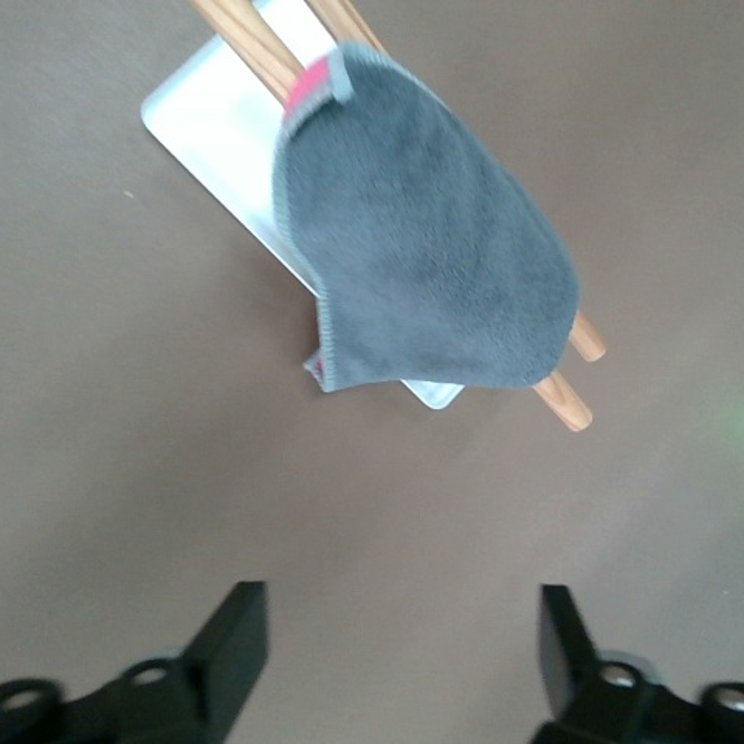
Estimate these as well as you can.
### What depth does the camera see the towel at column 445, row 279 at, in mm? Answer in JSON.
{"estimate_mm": 241}

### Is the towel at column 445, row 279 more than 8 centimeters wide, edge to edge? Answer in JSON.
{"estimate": true}

